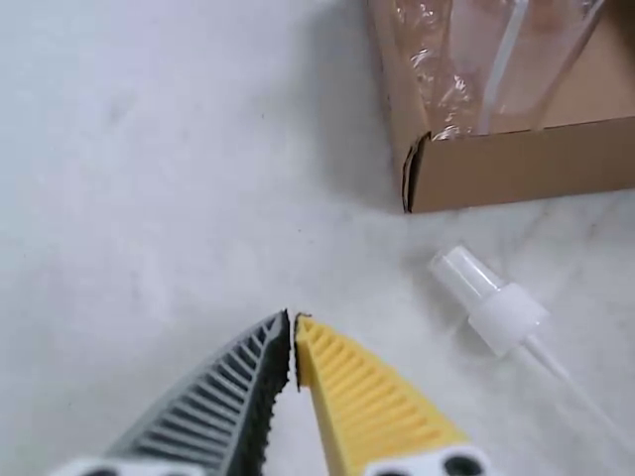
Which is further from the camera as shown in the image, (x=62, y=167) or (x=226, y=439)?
(x=62, y=167)

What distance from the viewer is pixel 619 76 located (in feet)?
0.708

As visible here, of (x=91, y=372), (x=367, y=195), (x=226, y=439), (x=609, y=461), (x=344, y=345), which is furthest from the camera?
(x=367, y=195)

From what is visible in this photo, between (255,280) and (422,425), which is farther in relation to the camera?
(255,280)

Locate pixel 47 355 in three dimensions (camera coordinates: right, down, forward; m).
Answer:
(-0.107, 0.046, 0.178)

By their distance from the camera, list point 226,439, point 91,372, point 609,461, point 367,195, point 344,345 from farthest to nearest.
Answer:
point 367,195, point 91,372, point 609,461, point 344,345, point 226,439

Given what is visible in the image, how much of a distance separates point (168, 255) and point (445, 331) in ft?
0.391

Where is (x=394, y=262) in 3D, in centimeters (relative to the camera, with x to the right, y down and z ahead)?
(3.1, 1.0, 18.4)

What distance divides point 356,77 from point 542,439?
0.181m

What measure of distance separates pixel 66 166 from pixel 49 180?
0.011 m

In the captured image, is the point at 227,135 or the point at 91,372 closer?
the point at 91,372

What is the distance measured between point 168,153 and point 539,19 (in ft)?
0.680

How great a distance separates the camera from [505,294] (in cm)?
15.2

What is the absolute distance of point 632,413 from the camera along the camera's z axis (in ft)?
0.500

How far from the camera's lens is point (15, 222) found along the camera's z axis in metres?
0.208

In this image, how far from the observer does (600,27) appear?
0.231 meters

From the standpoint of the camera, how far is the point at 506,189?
0.589ft

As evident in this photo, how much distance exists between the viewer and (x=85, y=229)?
203 mm

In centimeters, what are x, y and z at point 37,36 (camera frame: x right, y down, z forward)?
(-17.0, -12.3, 27.1)

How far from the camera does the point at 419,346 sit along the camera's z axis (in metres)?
0.168

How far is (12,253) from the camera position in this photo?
20.1cm

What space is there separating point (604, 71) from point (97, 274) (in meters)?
0.254

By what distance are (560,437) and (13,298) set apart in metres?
0.218
